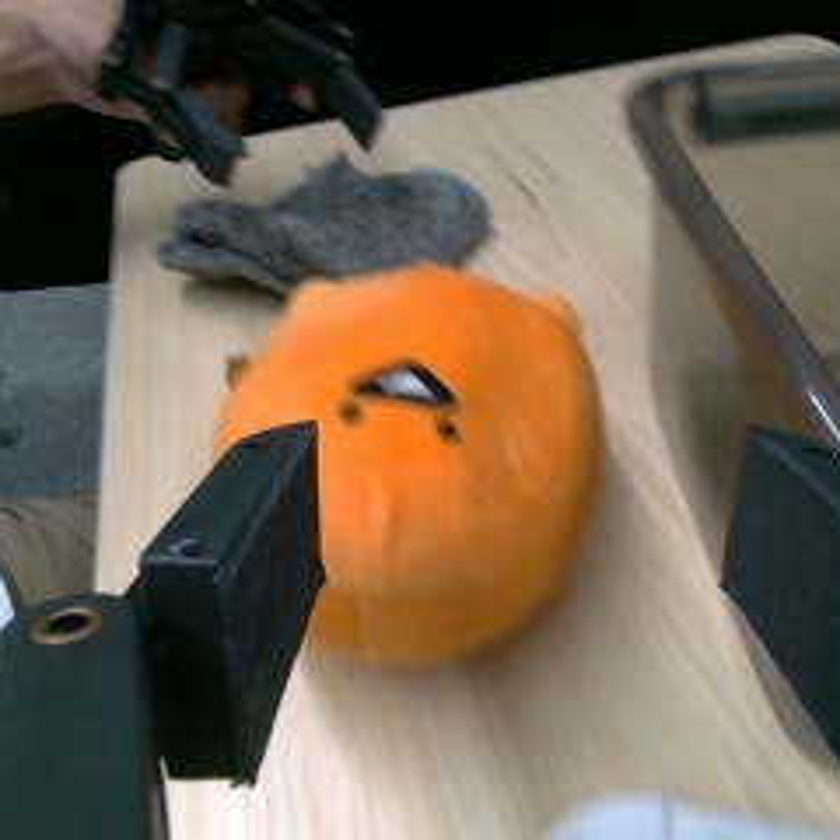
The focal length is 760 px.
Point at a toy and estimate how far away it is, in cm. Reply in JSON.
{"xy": [432, 362], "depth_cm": 21.3}
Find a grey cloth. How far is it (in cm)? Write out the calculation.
Pixel: (355, 222)
Opposite edges: (157, 249), (482, 196)
Size in pixels = sqrt((482 - 157)**2 + (249 - 196)**2) = 329 px
Actual size ~ 18.2 cm
Depth = focal length * actual size / size in pixels = 760 * 18.2 / 329 = 42.0 cm
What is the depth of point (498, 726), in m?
0.239
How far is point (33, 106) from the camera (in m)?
0.442
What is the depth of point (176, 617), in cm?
6.9
